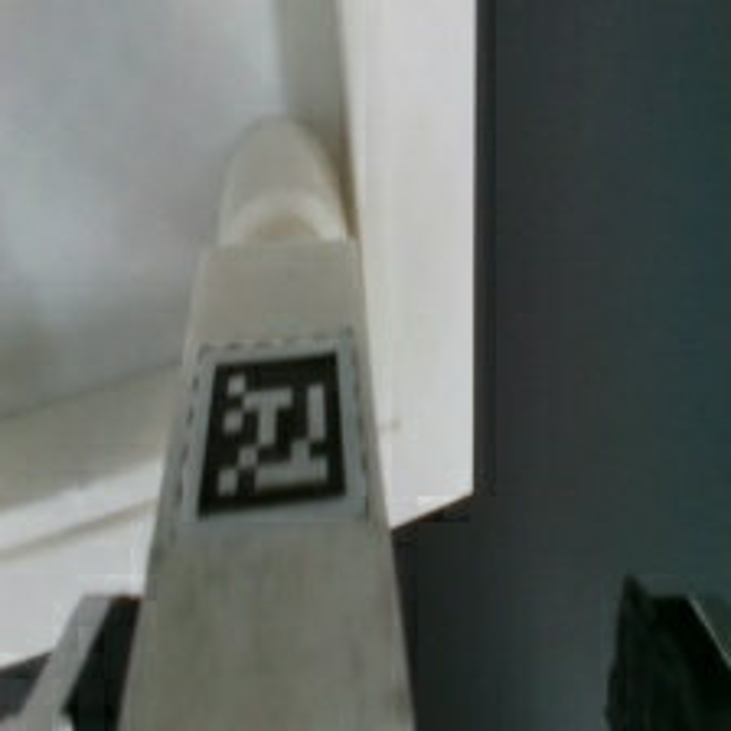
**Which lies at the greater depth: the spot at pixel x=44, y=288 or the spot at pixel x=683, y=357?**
spot at pixel x=683, y=357

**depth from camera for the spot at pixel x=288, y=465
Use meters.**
0.074

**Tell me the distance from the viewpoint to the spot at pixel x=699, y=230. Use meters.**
0.170

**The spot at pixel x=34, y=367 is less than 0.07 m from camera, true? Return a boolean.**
False

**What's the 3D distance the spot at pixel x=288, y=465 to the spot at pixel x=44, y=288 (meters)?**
0.103

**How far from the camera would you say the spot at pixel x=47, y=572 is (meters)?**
0.138

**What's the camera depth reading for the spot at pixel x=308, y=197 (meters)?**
0.120

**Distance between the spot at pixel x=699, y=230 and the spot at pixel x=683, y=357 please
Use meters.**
0.029

